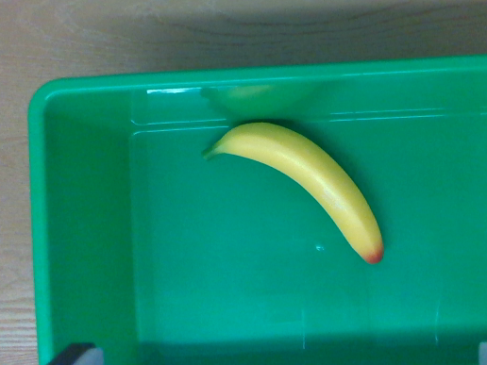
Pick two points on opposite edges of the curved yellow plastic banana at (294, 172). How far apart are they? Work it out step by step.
True span ≈ 15.5 cm
Edge pixels: (229, 130), (377, 226)
Span in pixels = √((377 − 229)² + (226 − 130)²) = 176 px
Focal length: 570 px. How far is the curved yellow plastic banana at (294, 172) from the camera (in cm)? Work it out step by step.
Depth = focal length × true span / span in pixels = 570 × 15.5 / 176 = 50.2 cm
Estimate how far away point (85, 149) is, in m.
0.461
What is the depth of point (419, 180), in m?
0.527
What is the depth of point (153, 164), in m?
0.535
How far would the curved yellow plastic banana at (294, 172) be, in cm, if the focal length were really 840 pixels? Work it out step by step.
Depth = focal length × true span / span in pixels = 840 × 15.5 / 176 = 74.0 cm
